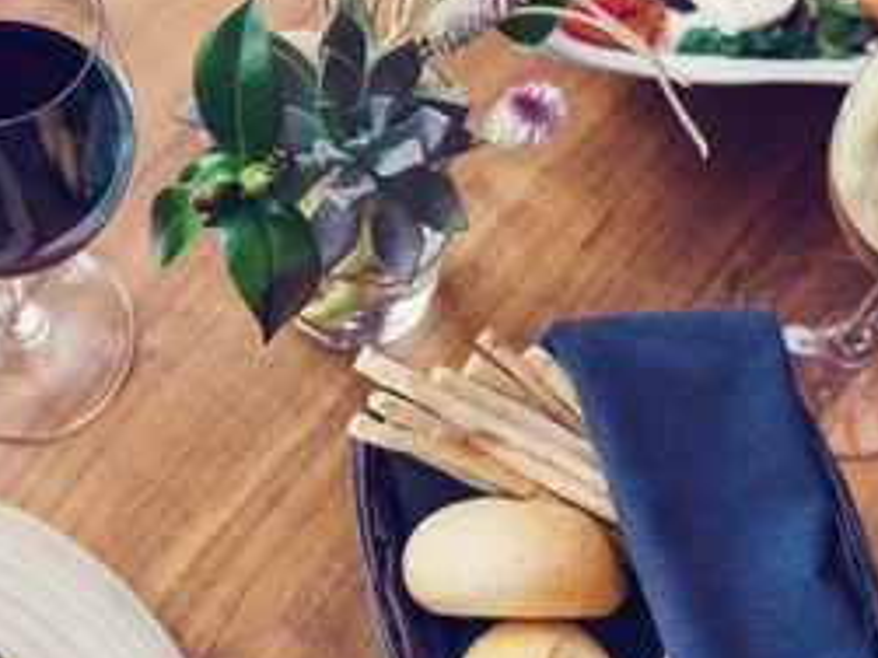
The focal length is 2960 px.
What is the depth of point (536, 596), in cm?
100.2
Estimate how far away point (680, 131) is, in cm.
115.4
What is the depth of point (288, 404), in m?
1.10
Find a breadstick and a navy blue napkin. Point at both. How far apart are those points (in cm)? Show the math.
Breadstick: pixel (459, 411), depth ≈ 102.0 cm
Navy blue napkin: pixel (771, 635), depth ≈ 99.9 cm
Gap across the image ≈ 12.8 cm
Depth gap = 102.0 − 99.9 = 2.1 cm
Total distance = √(gap across the image² + depth gap²) = √(12.8² + 2.1²) = 13.0 cm
